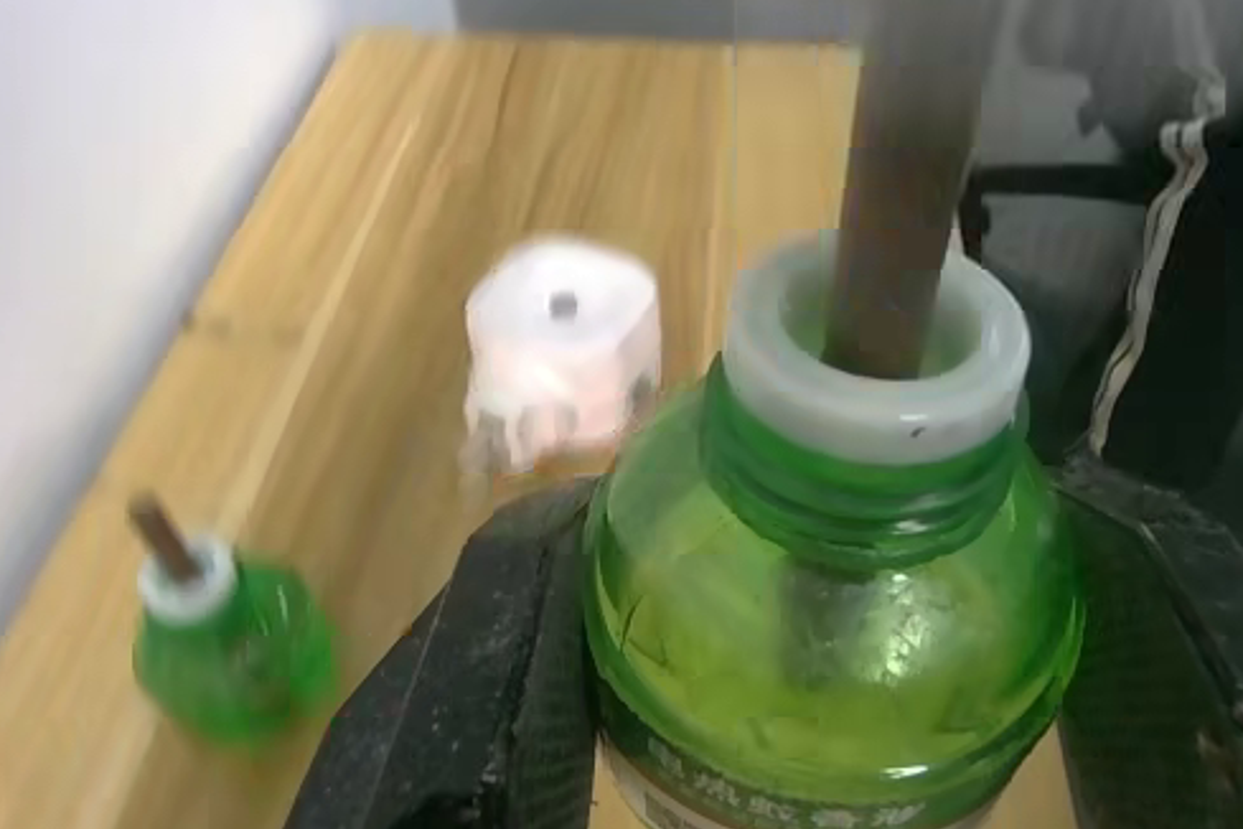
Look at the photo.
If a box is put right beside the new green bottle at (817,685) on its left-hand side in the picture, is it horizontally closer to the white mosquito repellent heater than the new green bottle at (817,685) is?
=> yes
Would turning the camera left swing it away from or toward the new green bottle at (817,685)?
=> away from
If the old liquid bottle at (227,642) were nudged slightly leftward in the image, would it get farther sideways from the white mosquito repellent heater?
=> yes
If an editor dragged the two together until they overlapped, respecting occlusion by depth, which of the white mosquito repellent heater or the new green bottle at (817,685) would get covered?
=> the white mosquito repellent heater
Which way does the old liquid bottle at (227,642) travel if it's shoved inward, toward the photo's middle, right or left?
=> right
